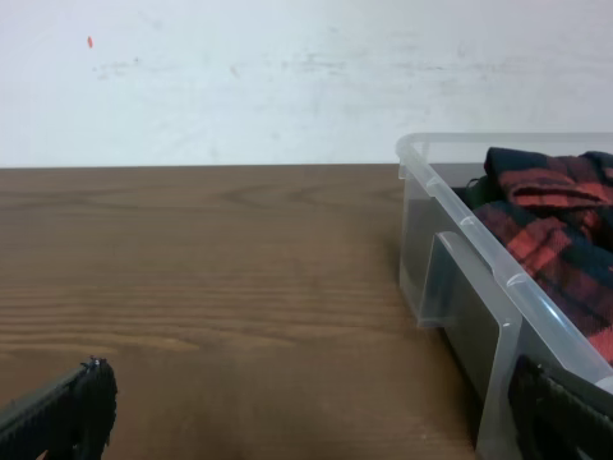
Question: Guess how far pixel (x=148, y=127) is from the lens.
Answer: Approximately 22.3 in

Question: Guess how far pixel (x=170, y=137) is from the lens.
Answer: Approximately 22.8 in

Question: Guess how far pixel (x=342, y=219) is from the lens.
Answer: Approximately 19.1 in

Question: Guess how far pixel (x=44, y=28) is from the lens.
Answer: Approximately 19.4 in

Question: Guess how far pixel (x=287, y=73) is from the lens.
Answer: Approximately 21.8 in

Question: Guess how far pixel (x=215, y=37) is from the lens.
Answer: Approximately 20.5 in

